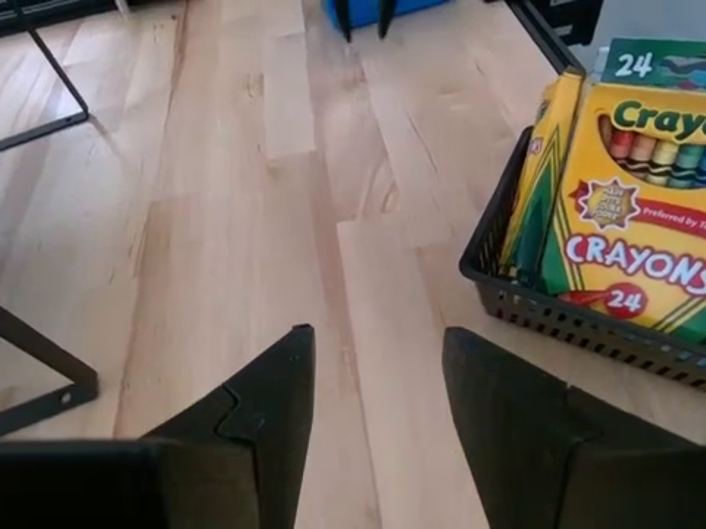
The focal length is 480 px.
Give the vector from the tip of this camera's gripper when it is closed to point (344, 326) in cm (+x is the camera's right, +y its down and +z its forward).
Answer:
(-1.2, 1.6, 16.6)

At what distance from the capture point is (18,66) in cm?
54.3

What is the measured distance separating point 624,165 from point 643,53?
0.162ft

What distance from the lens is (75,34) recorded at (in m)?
0.570

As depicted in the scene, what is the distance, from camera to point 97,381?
0.274 meters

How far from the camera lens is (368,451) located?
231 mm

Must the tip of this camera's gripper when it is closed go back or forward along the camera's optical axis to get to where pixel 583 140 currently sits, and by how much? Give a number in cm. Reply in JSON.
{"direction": "forward", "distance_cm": 8.3}

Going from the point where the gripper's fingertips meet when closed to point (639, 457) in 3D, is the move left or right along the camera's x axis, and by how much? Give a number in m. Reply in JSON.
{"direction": "right", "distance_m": 0.022}

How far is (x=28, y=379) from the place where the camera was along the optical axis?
11.17 inches

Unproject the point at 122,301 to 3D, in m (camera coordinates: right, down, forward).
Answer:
(-0.153, 0.025, 0.310)

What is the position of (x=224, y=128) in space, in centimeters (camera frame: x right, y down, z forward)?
(-11.1, -11.7, 40.8)

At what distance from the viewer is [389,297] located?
28.3 centimetres

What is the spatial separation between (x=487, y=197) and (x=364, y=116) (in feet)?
0.432

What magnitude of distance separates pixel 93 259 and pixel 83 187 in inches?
3.50

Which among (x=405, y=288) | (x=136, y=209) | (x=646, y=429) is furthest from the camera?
(x=136, y=209)

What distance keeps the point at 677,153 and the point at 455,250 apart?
0.134 meters

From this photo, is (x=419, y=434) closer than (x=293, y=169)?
Yes

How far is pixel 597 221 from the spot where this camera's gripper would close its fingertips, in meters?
0.133

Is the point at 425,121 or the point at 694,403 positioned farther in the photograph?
the point at 425,121

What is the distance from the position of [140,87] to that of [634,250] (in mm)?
462

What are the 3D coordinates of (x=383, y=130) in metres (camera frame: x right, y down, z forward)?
(0.023, -0.106, 0.376)

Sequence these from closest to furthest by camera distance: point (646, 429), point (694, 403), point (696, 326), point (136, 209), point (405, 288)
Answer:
point (646, 429), point (696, 326), point (694, 403), point (405, 288), point (136, 209)

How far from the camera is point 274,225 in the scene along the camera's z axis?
1.086 feet

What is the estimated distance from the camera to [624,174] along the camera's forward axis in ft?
0.618

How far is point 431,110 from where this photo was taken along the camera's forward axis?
380 millimetres

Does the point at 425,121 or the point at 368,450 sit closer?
the point at 368,450

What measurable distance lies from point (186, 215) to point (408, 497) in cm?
24.6
